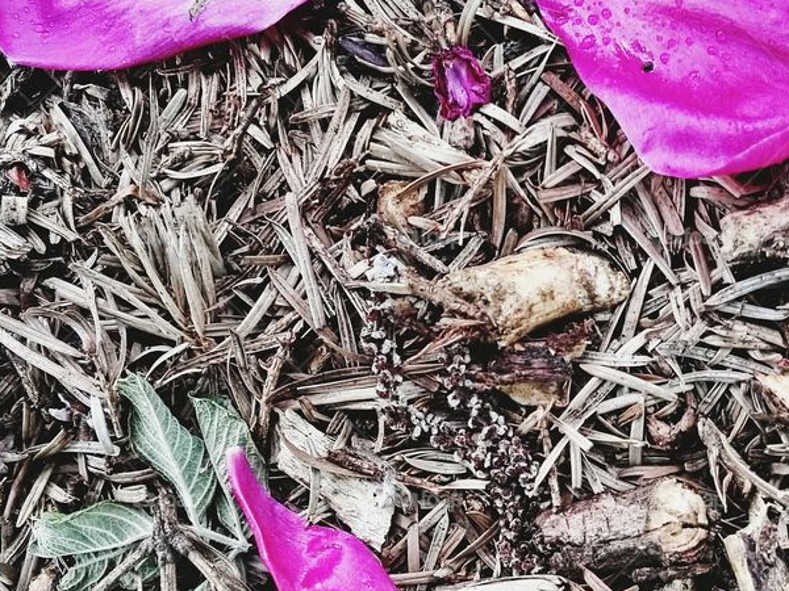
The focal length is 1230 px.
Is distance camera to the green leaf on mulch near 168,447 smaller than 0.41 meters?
yes
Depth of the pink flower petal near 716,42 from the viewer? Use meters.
0.197
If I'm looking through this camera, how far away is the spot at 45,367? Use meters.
0.210
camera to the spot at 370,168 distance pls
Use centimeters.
20.8
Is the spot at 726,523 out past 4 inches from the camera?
yes
